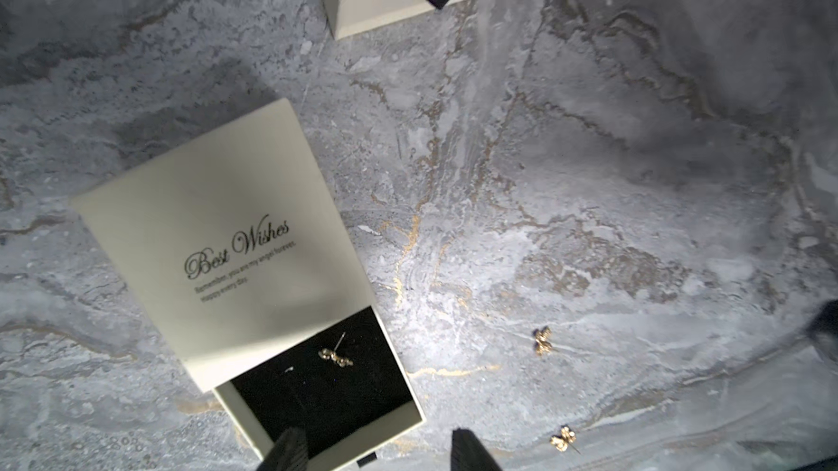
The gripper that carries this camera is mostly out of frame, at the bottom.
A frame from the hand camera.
Measured from the fingertips, the cream jewelry box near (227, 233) is 3.4 in away.
